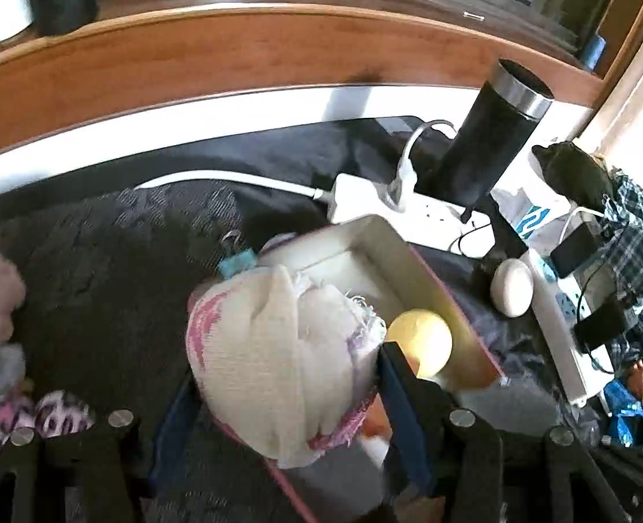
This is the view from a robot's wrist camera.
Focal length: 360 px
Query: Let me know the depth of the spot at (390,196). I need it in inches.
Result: 13.7 in
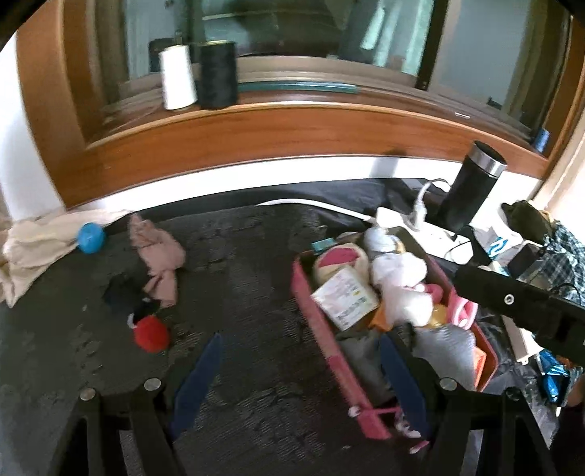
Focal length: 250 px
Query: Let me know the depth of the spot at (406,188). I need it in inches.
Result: 19.7 in
